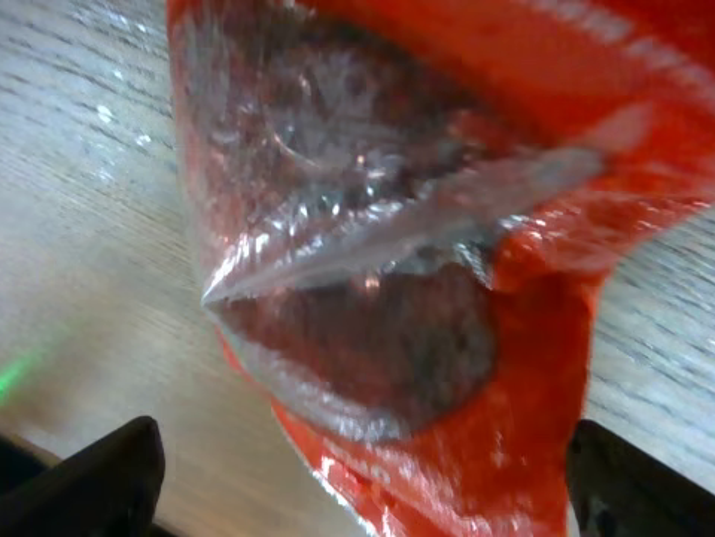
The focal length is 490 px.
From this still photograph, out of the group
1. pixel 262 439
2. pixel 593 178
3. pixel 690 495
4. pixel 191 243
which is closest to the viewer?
pixel 690 495

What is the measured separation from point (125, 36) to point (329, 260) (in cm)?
7.1

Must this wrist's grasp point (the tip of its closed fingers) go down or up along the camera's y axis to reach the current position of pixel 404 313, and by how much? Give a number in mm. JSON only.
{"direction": "up", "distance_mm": 25}

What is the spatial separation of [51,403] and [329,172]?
0.871ft

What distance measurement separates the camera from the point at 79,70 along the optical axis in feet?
0.402

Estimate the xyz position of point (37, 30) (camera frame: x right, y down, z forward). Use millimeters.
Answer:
(-80, -59, 120)

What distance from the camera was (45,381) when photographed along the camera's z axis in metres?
0.260

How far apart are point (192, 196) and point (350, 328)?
0.053 m

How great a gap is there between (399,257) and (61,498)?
0.070 metres

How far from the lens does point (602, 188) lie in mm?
88

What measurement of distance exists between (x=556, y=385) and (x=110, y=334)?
0.174m

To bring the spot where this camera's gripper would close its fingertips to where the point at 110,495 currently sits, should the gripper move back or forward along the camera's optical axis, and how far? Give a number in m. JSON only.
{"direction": "back", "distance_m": 0.018}

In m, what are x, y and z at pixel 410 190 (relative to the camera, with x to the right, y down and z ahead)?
(0.010, -0.015, 0.095)

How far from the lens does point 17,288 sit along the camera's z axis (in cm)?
20.7

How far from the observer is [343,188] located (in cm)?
9.9

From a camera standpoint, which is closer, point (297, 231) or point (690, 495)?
point (690, 495)

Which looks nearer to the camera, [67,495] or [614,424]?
[67,495]

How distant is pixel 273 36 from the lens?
9.4cm

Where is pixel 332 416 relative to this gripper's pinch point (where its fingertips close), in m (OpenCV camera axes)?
(-0.007, 0.001, 0.020)

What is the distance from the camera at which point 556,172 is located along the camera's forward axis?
8.9 cm

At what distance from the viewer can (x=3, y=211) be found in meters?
0.174

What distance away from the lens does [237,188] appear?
11.1 centimetres

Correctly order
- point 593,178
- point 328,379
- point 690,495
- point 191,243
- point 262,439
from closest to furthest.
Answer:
point 690,495
point 593,178
point 328,379
point 191,243
point 262,439

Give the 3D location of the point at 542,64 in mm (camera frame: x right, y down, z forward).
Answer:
(32, -35, 82)

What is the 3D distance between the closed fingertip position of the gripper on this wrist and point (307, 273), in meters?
0.038

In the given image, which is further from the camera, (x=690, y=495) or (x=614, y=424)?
(x=614, y=424)

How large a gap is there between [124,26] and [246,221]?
0.053 m
